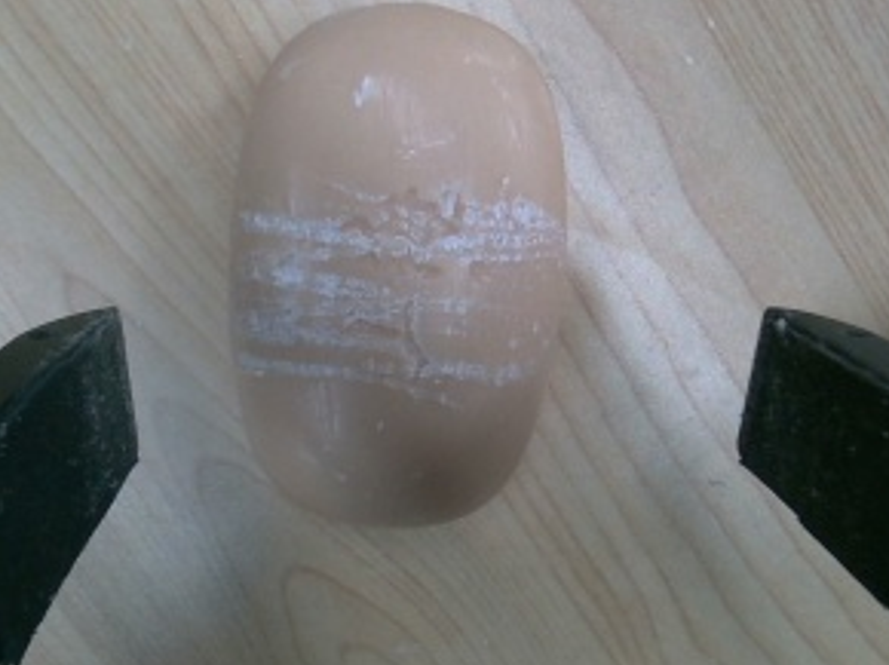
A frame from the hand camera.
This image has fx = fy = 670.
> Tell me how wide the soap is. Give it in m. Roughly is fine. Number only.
0.06
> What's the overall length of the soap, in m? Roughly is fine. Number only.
0.09
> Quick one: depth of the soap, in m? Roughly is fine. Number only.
0.11
